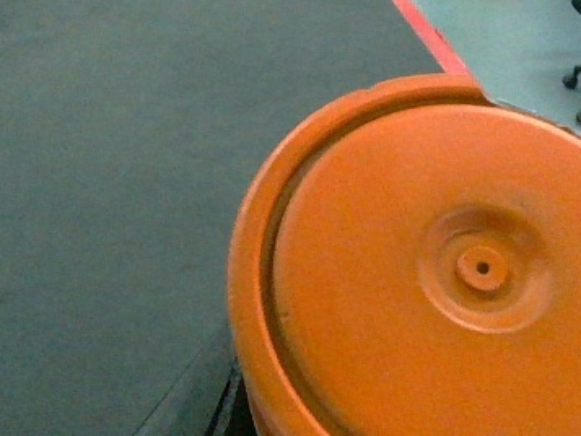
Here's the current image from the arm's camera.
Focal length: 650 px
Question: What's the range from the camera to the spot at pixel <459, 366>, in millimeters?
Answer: 63mm

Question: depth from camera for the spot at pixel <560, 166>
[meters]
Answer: 0.063m

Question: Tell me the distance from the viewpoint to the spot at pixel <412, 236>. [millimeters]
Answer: 64mm

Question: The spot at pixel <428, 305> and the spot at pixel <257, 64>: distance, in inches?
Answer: 29.5in

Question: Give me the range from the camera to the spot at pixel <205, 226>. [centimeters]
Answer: 49.9cm

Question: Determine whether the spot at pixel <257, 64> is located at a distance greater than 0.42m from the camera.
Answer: Yes

